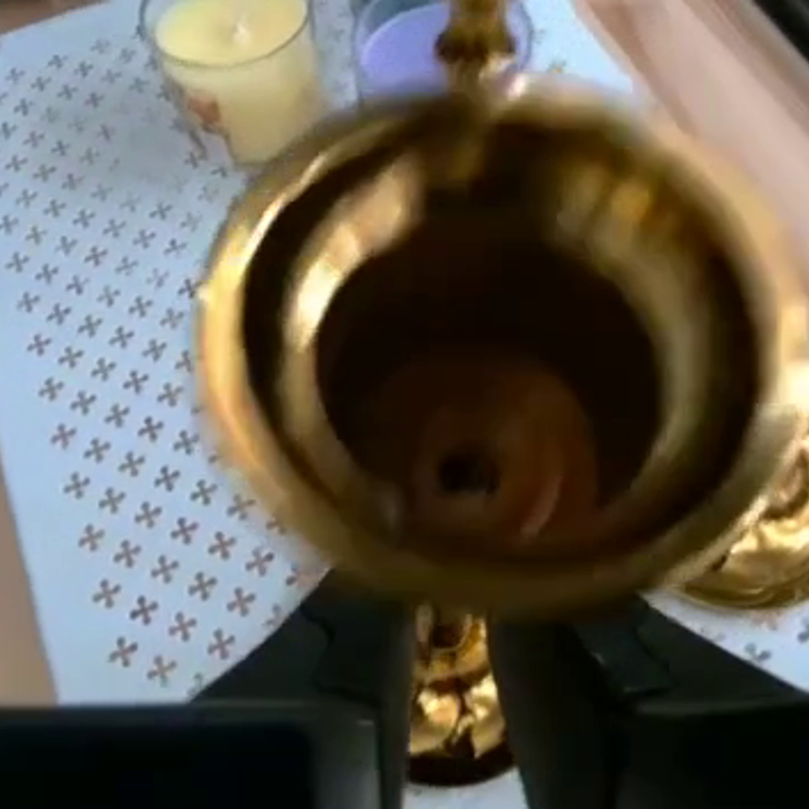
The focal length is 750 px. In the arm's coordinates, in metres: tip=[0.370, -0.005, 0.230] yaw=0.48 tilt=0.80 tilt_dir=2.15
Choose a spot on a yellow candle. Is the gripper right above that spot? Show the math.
Yellow candle: pixel (239, 49)
Going straight down, the gripper lands at: (456, 541)
Gap right in the image ~ -0.058 m
Gap up in the image ~ 0.161 m
Image right, in the arm's axes = (cos(yaw), sin(yaw)) = (cos(0.48), sin(0.48)) = (0.887, 0.462)
Image up, in the arm's axes = (-sin(yaw), cos(yaw)) = (-0.462, 0.887)
Move = gap right * image right + gap up * image up = -0.058 * (0.887, 0.462) + 0.161 * (-0.462, 0.887) = (-0.126, 0.116) m
New position = tip + move = (0.370, -0.005) + (-0.126, 0.116) = (0.244, 0.111) m
Length of the move = sqrt((-0.126)**2 + 0.116**2) = 0.171 m
Lined up (within 0.02 m)? 0.171 >= 0.02, so no
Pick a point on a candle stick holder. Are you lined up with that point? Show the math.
Candle stick holder: pixel (789, 558)
Going straight down, the gripper lands at: (456, 541)
Gap right in the image ~ 0.080 m
Gap up in the image ~ 0.016 m (measured in the arm's xy plane; from this camera angle, the point appears below the landing spot)
Image right, in the arm's axes = (cos(yaw), sin(yaw)) = (cos(0.48), sin(0.48)) = (0.887, 0.462)
Image up, in the arm's axes = (-sin(yaw), cos(yaw)) = (-0.462, 0.887)
Move = gap right * image right + gap up * image up = 0.080 * (0.887, 0.462) + 0.016 * (-0.462, 0.887) = (0.064, 0.051) m
New position = tip + move = (0.370, -0.005) + (0.064, 0.051) = (0.434, 0.046) m
Length of the move = sqrt(0.064**2 + 0.051**2) = 0.082 m
Lined up (within 0.02 m)? 0.082 >= 0.02, so no
